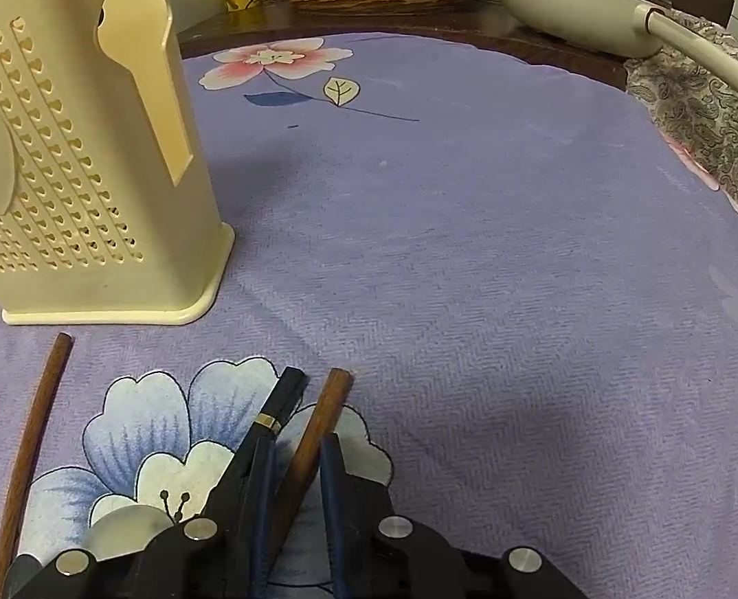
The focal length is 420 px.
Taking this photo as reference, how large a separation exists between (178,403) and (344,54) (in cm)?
38.5

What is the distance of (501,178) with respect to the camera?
217 mm

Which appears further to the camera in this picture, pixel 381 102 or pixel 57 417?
pixel 381 102

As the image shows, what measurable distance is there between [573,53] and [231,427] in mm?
602

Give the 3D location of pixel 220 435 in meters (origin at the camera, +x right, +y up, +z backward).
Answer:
(-0.049, -0.045, -0.129)

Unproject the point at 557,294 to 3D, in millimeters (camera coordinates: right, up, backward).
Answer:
(78, 4, -161)

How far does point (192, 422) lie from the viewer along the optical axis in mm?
132

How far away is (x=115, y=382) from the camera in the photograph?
0.468ft

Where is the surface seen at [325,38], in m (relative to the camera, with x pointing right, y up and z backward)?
(-0.039, 0.318, -0.440)

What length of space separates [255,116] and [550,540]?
12.27 inches

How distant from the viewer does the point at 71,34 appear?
0.072m

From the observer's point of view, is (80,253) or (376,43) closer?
(80,253)

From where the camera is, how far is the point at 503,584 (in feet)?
0.192

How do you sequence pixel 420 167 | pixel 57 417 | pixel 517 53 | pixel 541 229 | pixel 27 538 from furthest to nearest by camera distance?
pixel 517 53
pixel 420 167
pixel 541 229
pixel 57 417
pixel 27 538

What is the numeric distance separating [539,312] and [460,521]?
85mm

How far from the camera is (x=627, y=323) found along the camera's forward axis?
0.149 m

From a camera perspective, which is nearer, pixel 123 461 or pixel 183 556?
pixel 183 556

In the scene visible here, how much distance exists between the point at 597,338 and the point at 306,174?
0.170 meters

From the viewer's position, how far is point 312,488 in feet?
0.384

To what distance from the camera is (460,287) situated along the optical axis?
167 millimetres

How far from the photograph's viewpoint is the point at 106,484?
115 mm

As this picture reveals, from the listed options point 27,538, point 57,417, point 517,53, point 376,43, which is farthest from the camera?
point 517,53

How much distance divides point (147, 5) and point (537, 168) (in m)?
0.207
